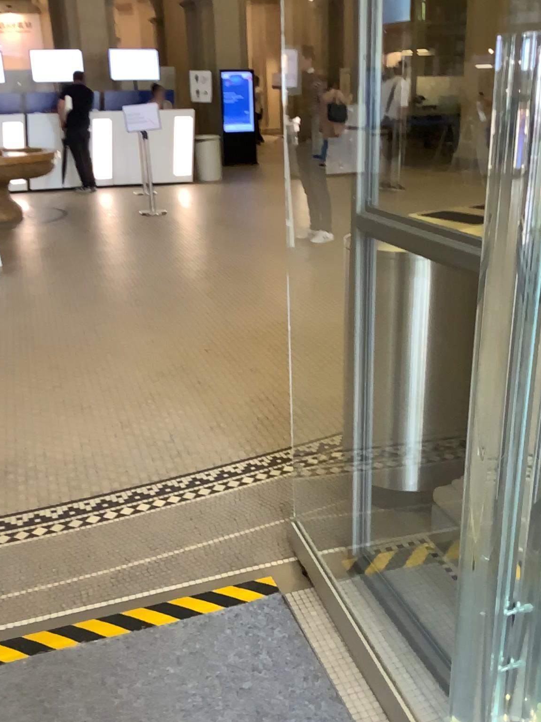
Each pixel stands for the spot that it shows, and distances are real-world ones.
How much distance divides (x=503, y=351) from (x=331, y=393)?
9.11 feet

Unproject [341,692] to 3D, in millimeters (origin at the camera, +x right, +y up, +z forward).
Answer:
(187, -868, 1922)

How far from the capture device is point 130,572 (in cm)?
247

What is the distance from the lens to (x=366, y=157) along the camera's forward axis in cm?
206

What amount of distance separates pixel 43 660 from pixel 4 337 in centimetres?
311

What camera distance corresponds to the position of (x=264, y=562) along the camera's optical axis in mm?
2500

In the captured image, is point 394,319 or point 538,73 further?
point 394,319

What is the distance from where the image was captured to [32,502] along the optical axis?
2903mm

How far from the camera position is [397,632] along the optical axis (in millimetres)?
2132

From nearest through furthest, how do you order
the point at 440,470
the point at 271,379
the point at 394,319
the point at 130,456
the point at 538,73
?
1. the point at 538,73
2. the point at 394,319
3. the point at 440,470
4. the point at 130,456
5. the point at 271,379

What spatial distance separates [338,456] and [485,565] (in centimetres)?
203

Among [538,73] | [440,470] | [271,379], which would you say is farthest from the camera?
[271,379]

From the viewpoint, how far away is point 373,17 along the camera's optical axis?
195 cm

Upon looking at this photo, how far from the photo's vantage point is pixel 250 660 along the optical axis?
2.04 m

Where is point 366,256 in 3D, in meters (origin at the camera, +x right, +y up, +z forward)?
(0.27, 0.30, 2.13)

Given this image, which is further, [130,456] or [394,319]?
[130,456]

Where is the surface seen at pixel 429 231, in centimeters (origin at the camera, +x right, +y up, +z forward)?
(37, 30, 173)

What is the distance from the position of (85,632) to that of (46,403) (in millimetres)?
1847

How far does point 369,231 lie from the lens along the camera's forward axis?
201 cm

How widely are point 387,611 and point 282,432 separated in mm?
1329

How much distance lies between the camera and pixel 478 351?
1.13m

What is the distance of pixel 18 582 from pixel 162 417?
1.33m
